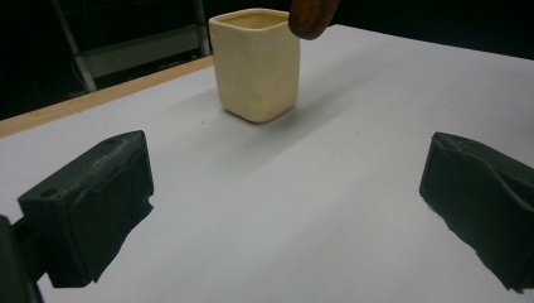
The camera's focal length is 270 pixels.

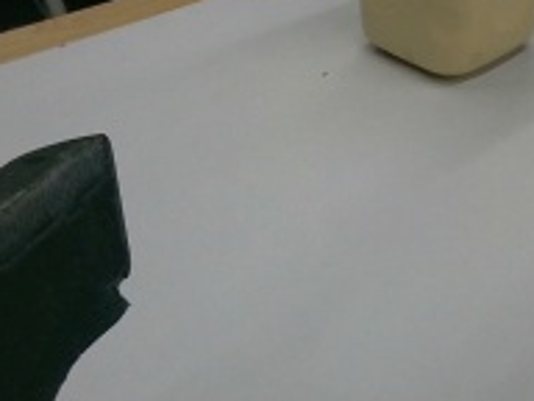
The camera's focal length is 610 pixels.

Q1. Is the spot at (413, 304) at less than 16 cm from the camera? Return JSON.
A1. {"answer": false}

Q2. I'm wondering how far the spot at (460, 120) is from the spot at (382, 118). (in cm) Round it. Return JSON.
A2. {"answer_cm": 4}

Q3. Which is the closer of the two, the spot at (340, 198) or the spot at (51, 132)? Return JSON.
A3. {"answer": "spot at (340, 198)"}

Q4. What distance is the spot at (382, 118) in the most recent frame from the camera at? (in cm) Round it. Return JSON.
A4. {"answer_cm": 30}

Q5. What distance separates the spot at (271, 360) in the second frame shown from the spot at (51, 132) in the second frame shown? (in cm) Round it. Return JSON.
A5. {"answer_cm": 19}

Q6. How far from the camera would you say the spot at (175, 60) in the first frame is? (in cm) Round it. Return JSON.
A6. {"answer_cm": 178}

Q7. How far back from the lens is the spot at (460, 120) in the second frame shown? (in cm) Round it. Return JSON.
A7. {"answer_cm": 29}

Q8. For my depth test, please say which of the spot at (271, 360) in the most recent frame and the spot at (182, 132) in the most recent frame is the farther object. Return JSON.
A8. {"answer": "spot at (182, 132) in the most recent frame"}

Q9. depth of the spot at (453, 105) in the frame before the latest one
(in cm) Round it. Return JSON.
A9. {"answer_cm": 37}

